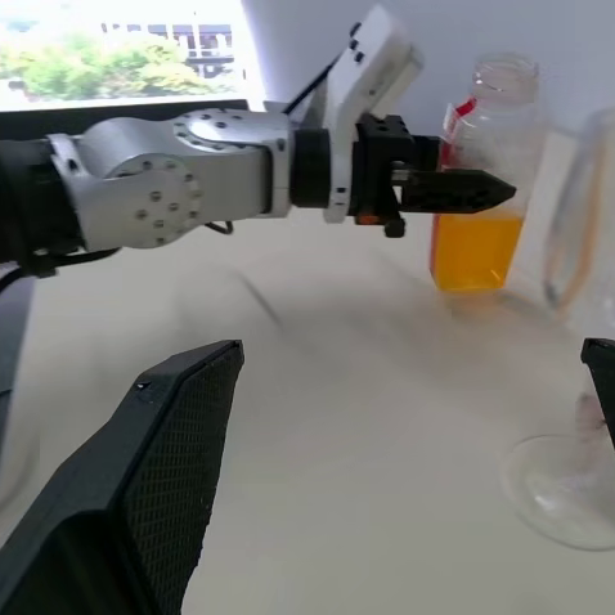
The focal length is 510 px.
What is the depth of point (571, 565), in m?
0.21
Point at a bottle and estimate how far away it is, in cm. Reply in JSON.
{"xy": [495, 131], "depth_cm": 31.5}
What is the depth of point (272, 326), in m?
0.36
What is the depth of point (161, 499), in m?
0.07
